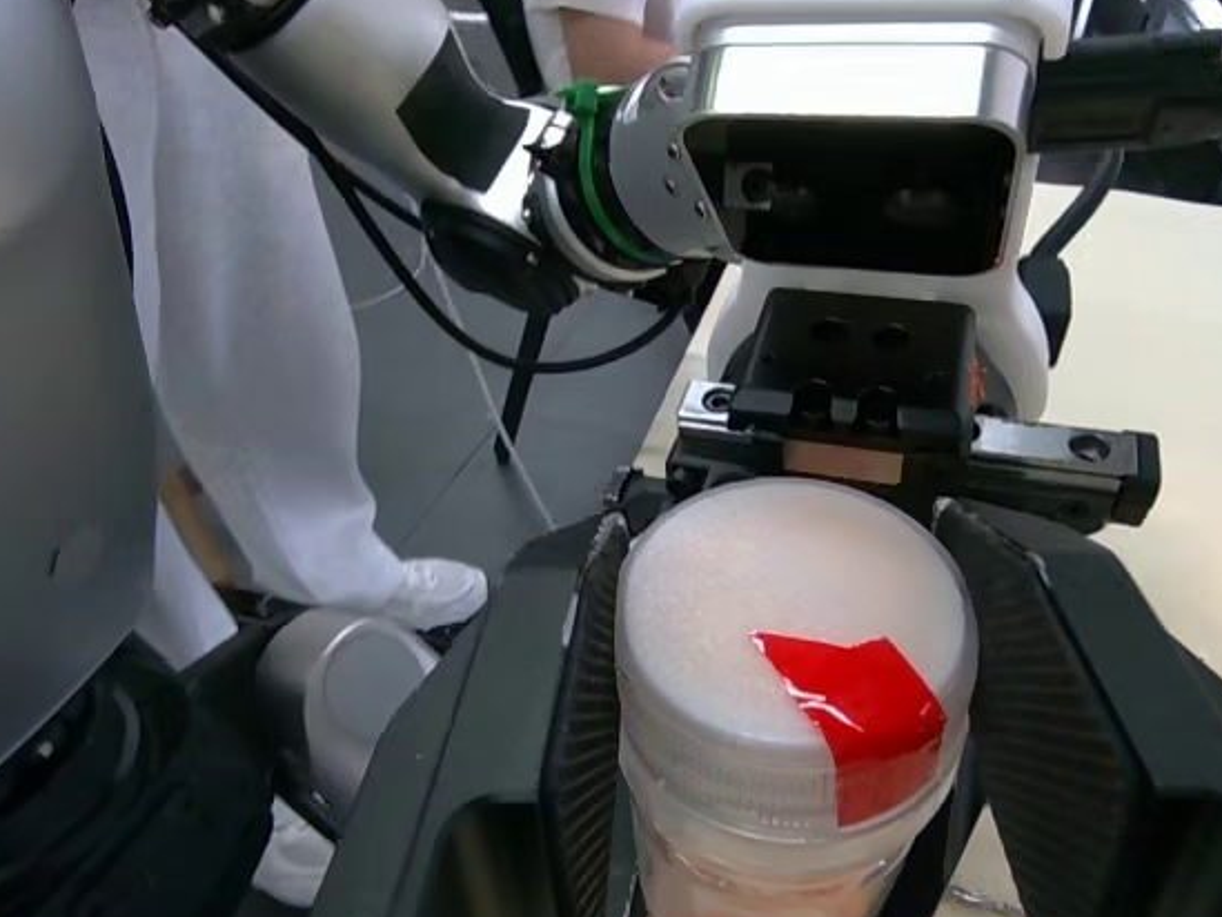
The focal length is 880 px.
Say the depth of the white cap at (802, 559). Approximately 9.2 cm.
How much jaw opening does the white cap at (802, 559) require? 3.4 cm or so.
